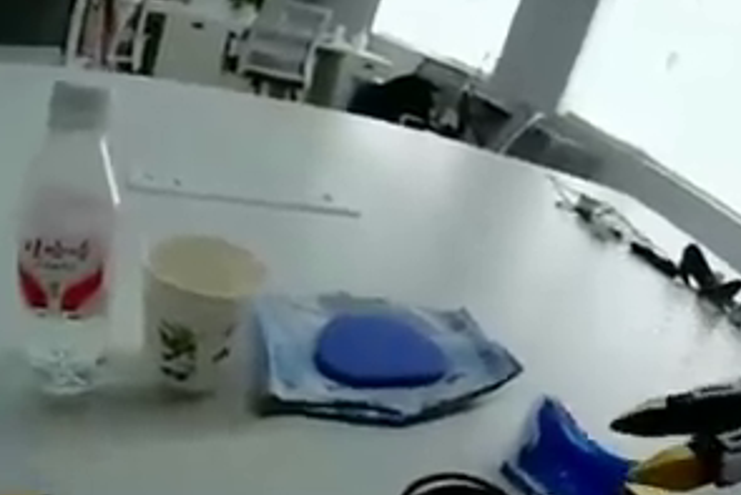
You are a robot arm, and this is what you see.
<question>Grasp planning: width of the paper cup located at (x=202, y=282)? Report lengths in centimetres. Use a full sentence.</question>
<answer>The estimated width of the paper cup located at (x=202, y=282) is 5.4 centimetres.</answer>
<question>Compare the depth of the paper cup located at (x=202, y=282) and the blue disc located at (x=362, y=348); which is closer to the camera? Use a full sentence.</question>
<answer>Measured from the camera, the closer of the paper cup located at (x=202, y=282) and the blue disc located at (x=362, y=348) is the paper cup.</answer>
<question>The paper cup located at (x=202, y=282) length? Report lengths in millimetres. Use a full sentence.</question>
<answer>The longest visible dimension of the paper cup located at (x=202, y=282) is 87 millimetres.</answer>
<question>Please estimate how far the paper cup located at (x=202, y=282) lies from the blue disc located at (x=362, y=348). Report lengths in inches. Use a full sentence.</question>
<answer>The segment joining the paper cup located at (x=202, y=282) and the blue disc located at (x=362, y=348) has a length of 5.9 inches.</answer>
